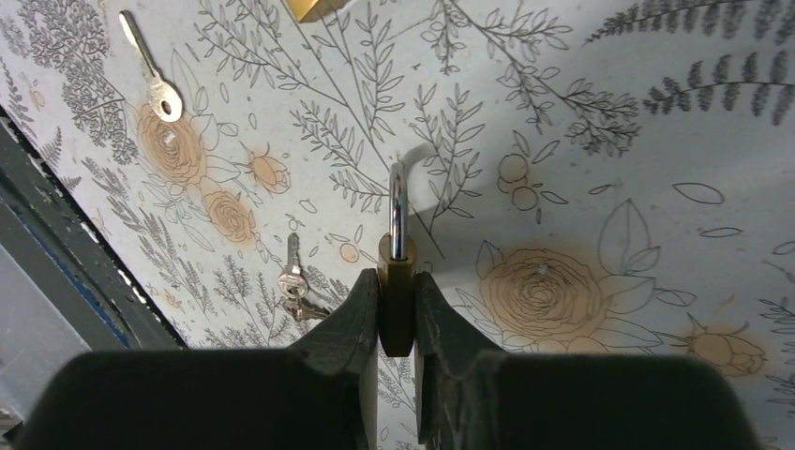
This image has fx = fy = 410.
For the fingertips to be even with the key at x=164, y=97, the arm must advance 7.1cm.
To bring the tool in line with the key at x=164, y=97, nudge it left.
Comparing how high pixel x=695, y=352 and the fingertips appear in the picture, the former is lower.
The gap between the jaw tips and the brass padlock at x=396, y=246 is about 2.2cm.
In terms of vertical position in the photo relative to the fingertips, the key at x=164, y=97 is further up.
